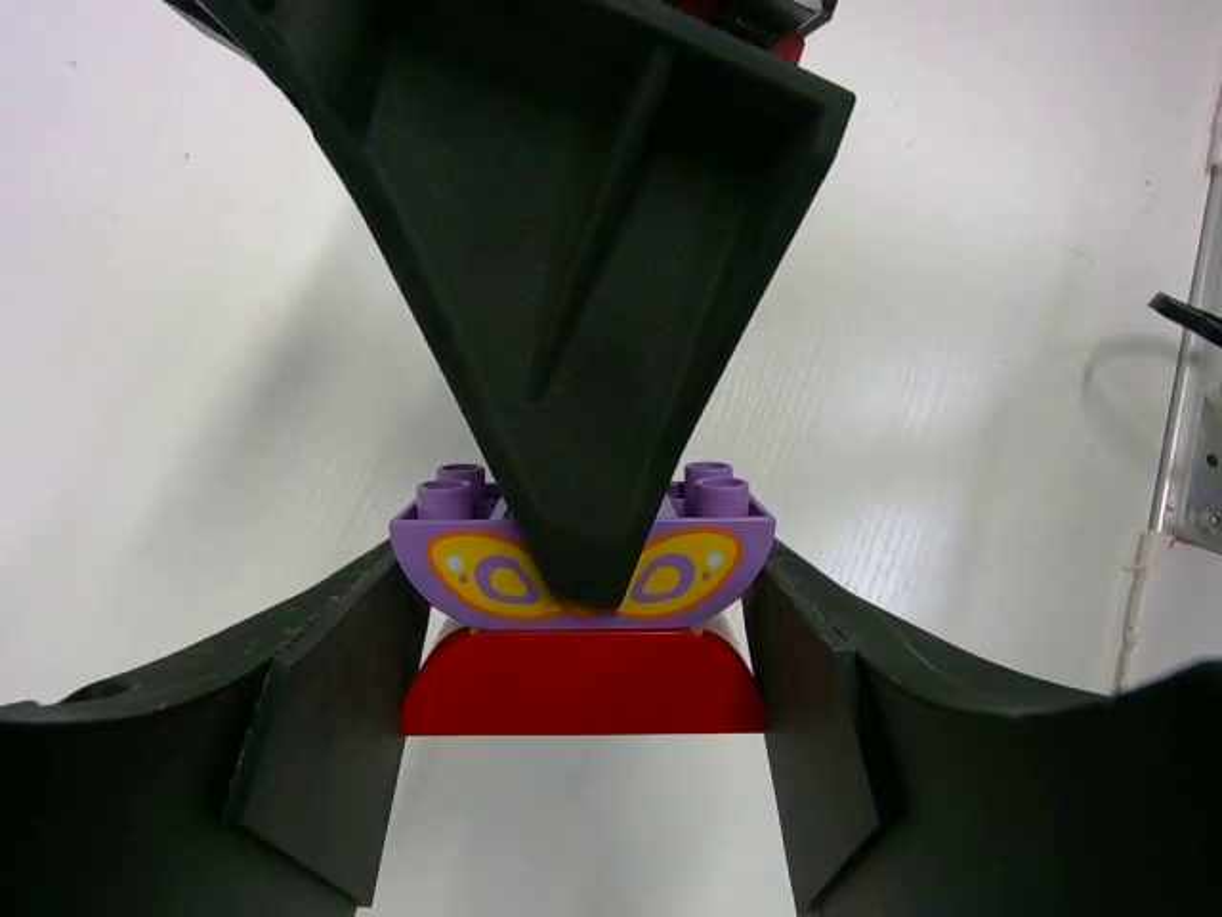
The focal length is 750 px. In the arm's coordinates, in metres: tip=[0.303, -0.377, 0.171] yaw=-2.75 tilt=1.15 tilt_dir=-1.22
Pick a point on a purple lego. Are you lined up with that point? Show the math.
Purple lego: at (455, 543)
Spot straight below the gripper: (584, 552)
Error right in the picture ≈ -0.021 m
Error up in the picture ≈ -0.003 m
Picture right, in the arm's axes = (cos(yaw), sin(yaw)) = (cos(-2.75), sin(-2.75)) = (-0.924, -0.382)
Picture up, in the arm's axes = (-sin(yaw), cos(yaw)) = (0.382, -0.924)
Move = error right · picture right + error up · picture up = -0.021 · (-0.924, -0.382) + (-0.003) · (0.382, -0.924) = (0.018, 0.011) m
Target = tip + move = (0.303, -0.377) + (0.018, 0.011) = (0.321, -0.366) m
Length of the move = √(0.018² + 0.011²) = 0.021 m
Lined up (within 0.02 m)? 0.021 ≥ 0.02, so no
